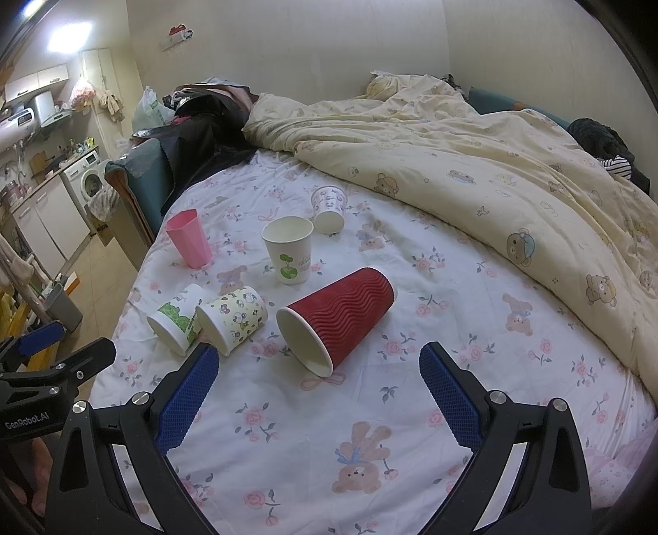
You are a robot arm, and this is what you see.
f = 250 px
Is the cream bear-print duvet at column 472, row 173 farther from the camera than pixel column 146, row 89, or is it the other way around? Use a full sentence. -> Looking at the cream bear-print duvet at column 472, row 173 and pixel column 146, row 89, the one further back is pixel column 146, row 89.
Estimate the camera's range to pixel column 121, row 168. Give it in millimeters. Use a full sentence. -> Relative to the camera, pixel column 121, row 168 sits at a depth of 398 mm.
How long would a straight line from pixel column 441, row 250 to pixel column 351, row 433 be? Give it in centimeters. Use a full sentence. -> The Euclidean distance from pixel column 441, row 250 to pixel column 351, row 433 measures 28.8 cm.
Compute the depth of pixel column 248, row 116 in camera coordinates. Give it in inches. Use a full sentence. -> Looking through the camera, pixel column 248, row 116 is about 38.8 in away.
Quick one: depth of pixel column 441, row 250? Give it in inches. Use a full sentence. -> The camera sees pixel column 441, row 250 at a depth of 14.1 in.
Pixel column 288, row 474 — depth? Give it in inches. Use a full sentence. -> Pixel column 288, row 474 has a depth from the camera of 7.3 in.
